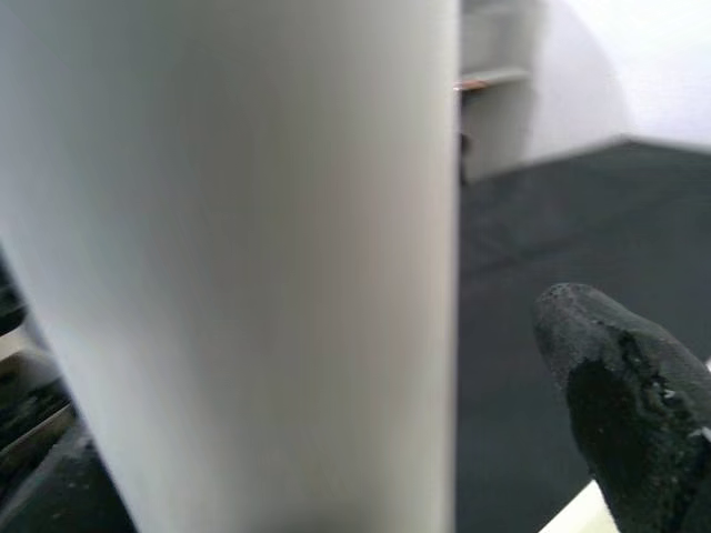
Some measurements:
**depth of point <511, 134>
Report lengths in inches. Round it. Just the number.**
33

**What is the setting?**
Indoors, with a dark flat surface and a white wall

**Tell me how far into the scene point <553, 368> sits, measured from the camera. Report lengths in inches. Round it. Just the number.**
3

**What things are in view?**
A smooth pale grey object, dark gripper fingers, a dark surface, a white wall and a pale shelf-like structure.

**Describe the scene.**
A smooth, pale grey object fills much of the view, very close to the camera, with dark, worn-looking gripper fingers at the lower edges. Behind it is a dark surface, with a white wall and a blurry pale shelf-like structure at the top right.

